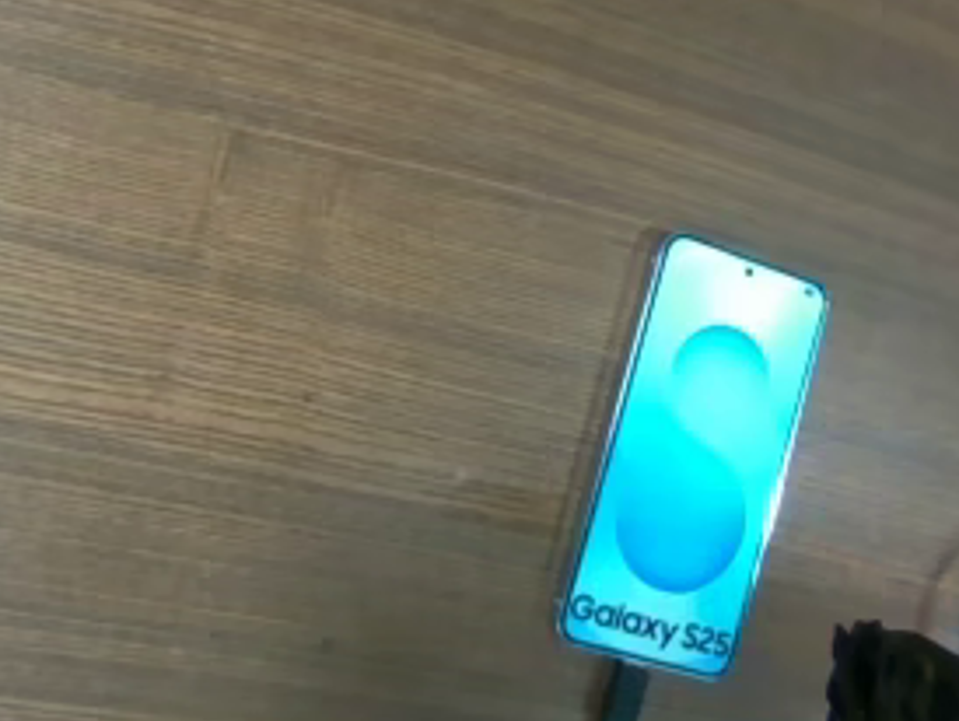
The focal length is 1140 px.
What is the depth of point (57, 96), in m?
0.347
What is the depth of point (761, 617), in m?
0.410
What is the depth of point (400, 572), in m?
0.374
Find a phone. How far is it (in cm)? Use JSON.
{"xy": [684, 502], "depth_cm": 39.4}
